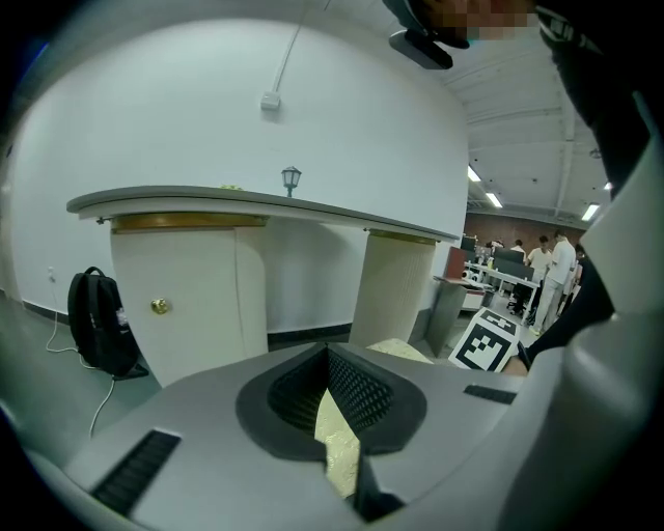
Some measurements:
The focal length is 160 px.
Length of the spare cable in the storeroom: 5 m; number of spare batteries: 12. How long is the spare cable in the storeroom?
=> The spare cable in the storeroom is 5 m long.
Report the depth value at the spot at <372, 363>. Measure in millimeters. Roughly is fine.
=> 76
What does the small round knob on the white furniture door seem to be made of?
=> It looks like shiny, brass-coloured metal.
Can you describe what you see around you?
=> A white desk-like piece of furniture with a grey top stands against a plain white wall, with a small lantern-shaped item on top and a black backpack on the floor to the left. To the right, several people are gathered around desks in an open office area. My gripper fills the bottom of the view, and a black-and-white marker is on the right.
Please report the distance between the lens and the point at <399, 351>. Measure in millimeters. Roughly is fine.
=> 366
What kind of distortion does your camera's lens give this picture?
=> Wide-angle fisheye distortion, with dark corners.
How long would a straight line from the point at <399, 351> to the white cabinet at <186, 301> be, in millimeters? Roughly is fine.
=> 482
